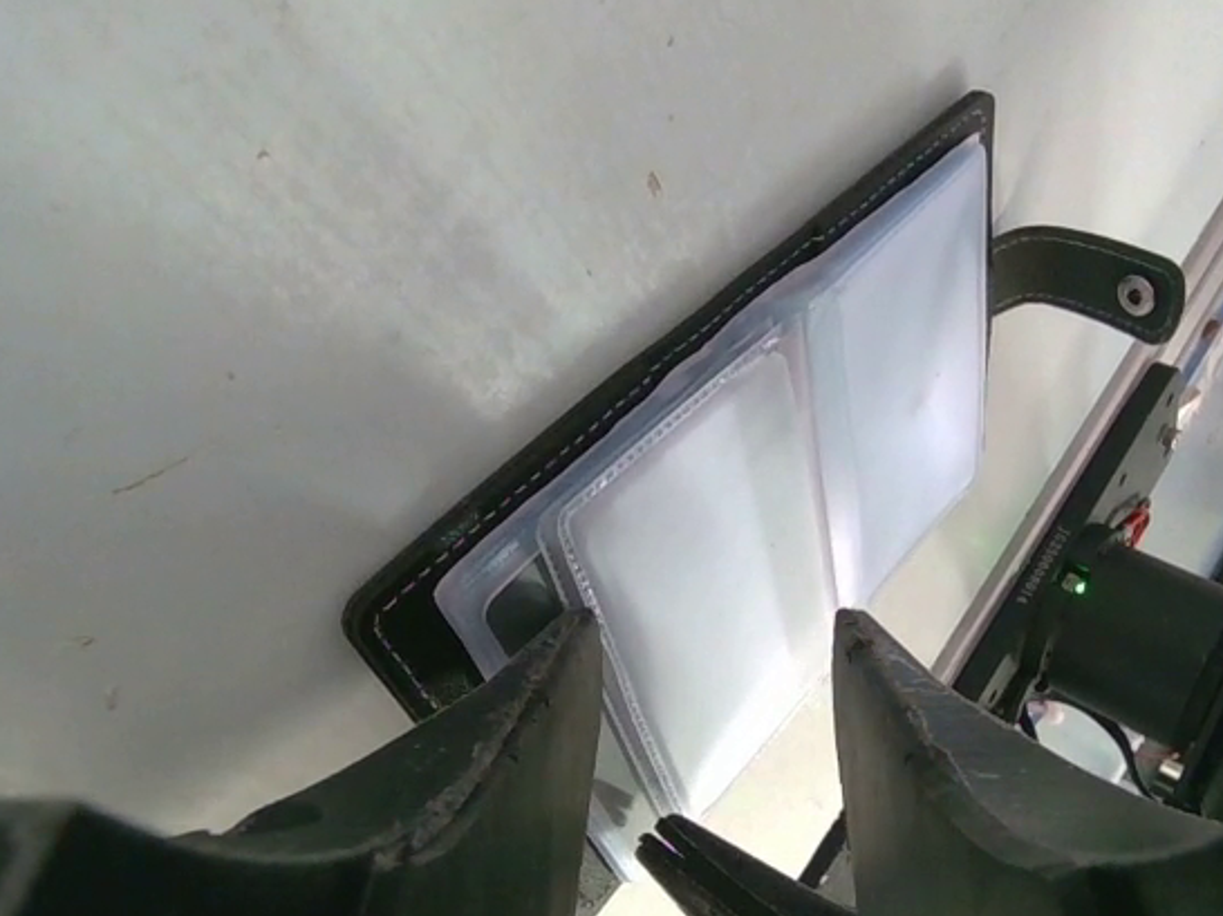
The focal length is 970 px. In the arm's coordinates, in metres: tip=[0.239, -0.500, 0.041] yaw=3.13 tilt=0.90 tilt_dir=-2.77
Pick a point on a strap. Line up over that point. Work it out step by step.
Strap: pixel (1085, 274)
Spot straight below the gripper: (634, 585)
Offset right in the picture ~ 0.134 m
Offset up in the picture ~ 0.021 m
Picture right, in the arm's axes = (cos(yaw), sin(yaw)) = (cos(3.13), sin(3.13)) = (-1.000, 0.012)
Picture up, in the arm's axes = (-sin(yaw), cos(yaw)) = (-0.012, -1.000)
Move = offset right * picture right + offset up * picture up = 0.134 * (-1.000, 0.012) + 0.021 * (-0.012, -1.000) = (-0.134, -0.019) m
Goal = tip + move = (0.239, -0.500) + (-0.134, -0.019) = (0.105, -0.519) m
Distance to move = sqrt((-0.134)**2 + (-0.019)**2) = 0.135 m
Lined up to begin with (within 0.02 m)? 0.135 >= 0.02, so no
